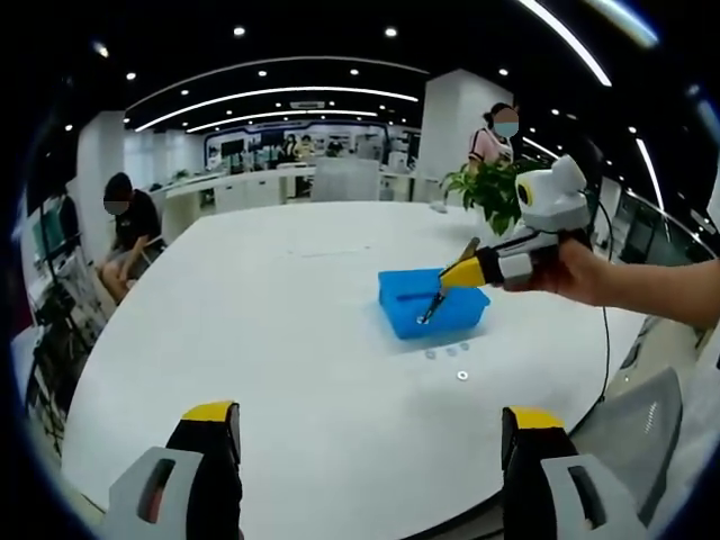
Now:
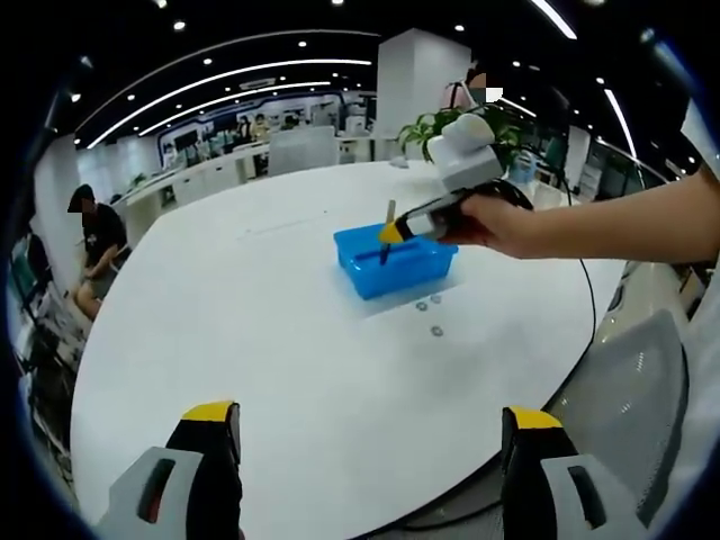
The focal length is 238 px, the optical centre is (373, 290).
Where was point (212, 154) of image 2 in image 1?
[255, 167]
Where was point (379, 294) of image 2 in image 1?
[415, 335]
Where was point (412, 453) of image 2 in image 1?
[426, 484]
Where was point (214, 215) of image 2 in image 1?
[256, 229]
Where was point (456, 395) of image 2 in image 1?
[473, 436]
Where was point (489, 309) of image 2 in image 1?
[512, 361]
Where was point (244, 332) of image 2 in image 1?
[280, 350]
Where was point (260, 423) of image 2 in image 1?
[285, 438]
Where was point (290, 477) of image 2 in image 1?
[307, 491]
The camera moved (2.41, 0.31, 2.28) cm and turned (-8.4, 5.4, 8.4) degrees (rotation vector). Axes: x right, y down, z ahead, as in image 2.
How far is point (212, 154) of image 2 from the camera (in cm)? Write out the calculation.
Match in image 1: (255, 167)
Lens distortion: too large to triangulate
Depth by eye ≈ 343.7 cm
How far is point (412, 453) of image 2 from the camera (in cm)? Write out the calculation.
Match in image 1: (426, 484)
Lens distortion: too large to triangulate
Depth by eye ≈ 18.4 cm
